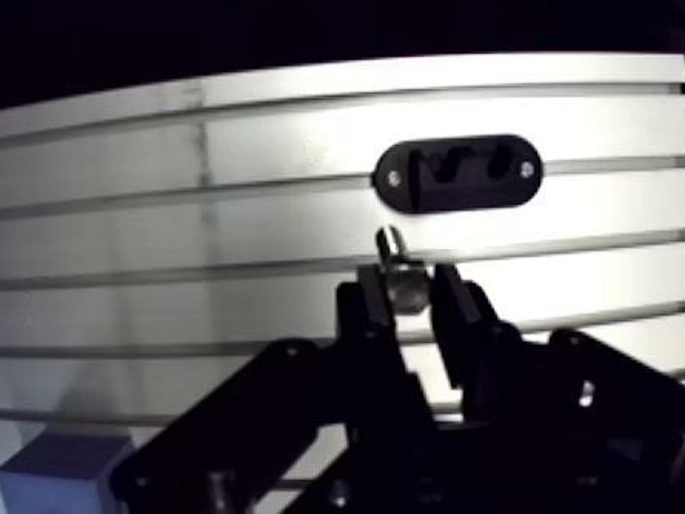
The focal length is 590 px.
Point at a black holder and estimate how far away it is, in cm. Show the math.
Position in the image: (457, 174)
Endpoints: (454, 138), (460, 212)
Apparent span = √((460 - 454)² + (212 - 138)²) = 74 px
Actual span ≈ 4.4 cm
Distance = focal length · actual span / apparent span = 590 · 4.4 / 74 = 35.1 cm
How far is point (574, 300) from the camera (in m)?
0.350
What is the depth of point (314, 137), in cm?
35.7
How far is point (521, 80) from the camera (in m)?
0.344
